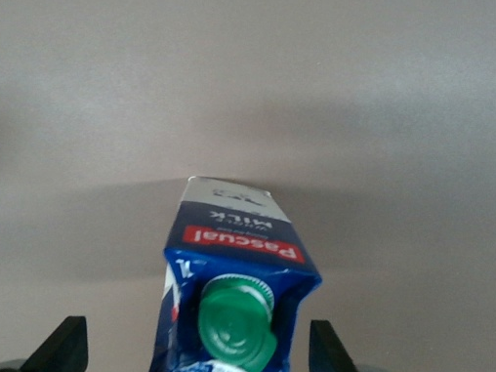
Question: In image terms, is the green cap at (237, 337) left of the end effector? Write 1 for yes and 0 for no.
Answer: 0

